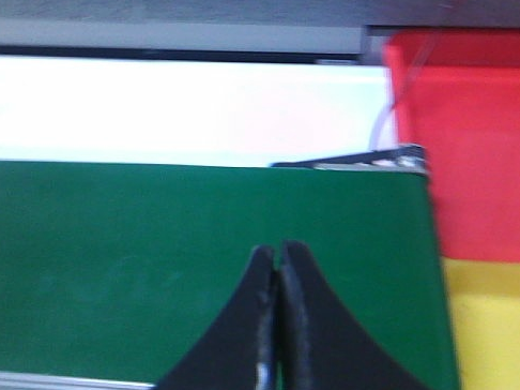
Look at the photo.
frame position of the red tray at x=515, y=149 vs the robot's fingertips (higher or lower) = Higher
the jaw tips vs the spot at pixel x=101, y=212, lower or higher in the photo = Lower
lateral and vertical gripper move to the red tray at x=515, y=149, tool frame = Right 20.5 centimeters; down 9.9 centimeters
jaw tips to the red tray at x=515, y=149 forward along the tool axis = 33.7 centimeters
